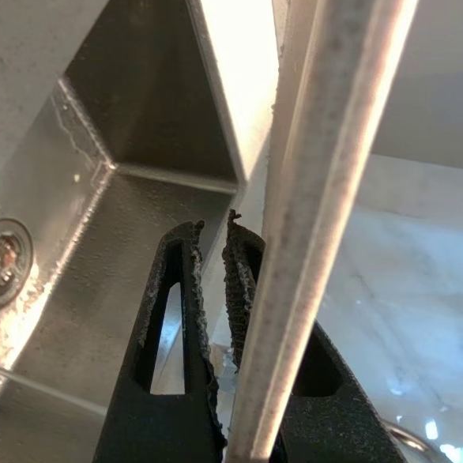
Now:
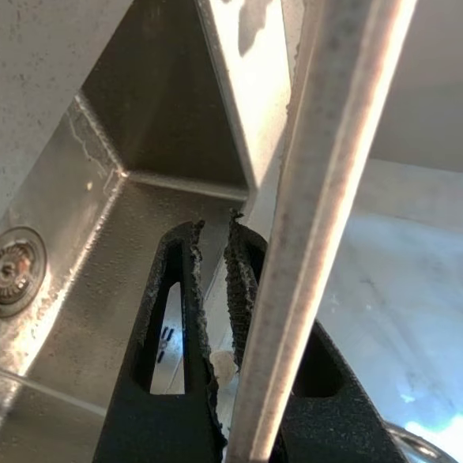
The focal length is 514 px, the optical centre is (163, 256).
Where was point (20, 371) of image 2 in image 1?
[6, 365]
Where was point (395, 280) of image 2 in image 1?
[384, 274]
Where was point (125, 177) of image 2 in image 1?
[113, 169]
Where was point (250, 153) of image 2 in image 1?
[239, 145]
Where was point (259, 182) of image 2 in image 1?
[248, 174]
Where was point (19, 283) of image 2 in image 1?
[5, 275]
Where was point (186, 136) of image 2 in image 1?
[174, 128]
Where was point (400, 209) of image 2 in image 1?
[389, 203]
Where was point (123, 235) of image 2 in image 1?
[111, 228]
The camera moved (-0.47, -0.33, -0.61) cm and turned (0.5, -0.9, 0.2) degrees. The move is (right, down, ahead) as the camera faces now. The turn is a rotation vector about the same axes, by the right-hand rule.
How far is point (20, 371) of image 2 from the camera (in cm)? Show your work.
Same point in image 1: (6, 365)
Lens distortion: small
Corrected for the turn = (6, 365) rotated by (-0.5, 0.9, -0.2) degrees = (15, 370)
Parallax in x = 15 − 20 = -5 px, too small to triangulate
Depth ≈ 68.8 cm
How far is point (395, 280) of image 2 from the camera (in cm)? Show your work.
Same point in image 1: (384, 274)
Lens distortion: small
Corrected for the turn = (384, 274) rotated by (-0.5, 0.9, -0.2) degrees = (394, 278)
Parallax in y = 278 − 280 = -2 px, too small to triangulate
Depth ≈ 72.5 cm
